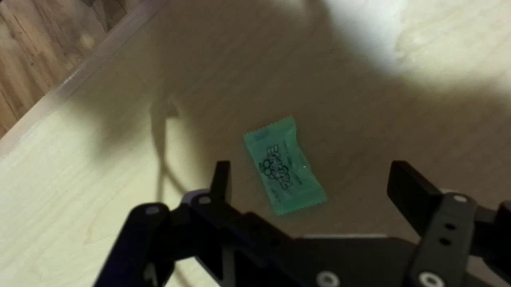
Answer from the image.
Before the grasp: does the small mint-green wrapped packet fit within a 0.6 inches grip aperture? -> No
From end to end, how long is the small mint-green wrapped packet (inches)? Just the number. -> 2.3
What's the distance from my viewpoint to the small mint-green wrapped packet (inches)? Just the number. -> 7.5
